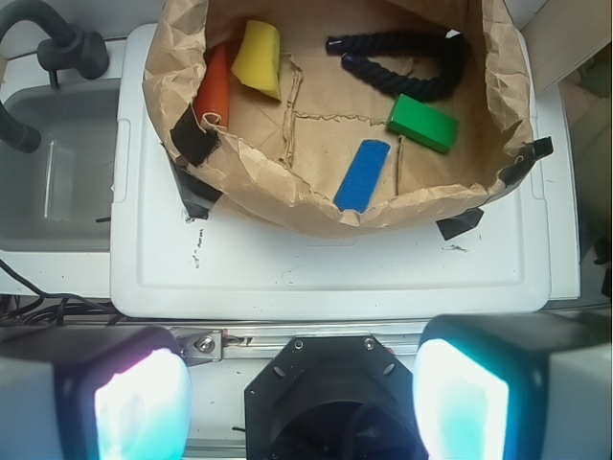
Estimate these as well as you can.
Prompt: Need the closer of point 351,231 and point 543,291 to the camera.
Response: Point 351,231.

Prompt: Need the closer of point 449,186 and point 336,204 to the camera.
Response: Point 449,186.

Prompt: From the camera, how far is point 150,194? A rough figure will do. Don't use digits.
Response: Thirty centimetres.

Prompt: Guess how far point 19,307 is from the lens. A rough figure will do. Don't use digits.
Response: Twenty-nine centimetres.

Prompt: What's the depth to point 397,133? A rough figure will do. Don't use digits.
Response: Thirty centimetres.

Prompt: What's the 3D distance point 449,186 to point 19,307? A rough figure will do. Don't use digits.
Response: Thirty-nine centimetres.

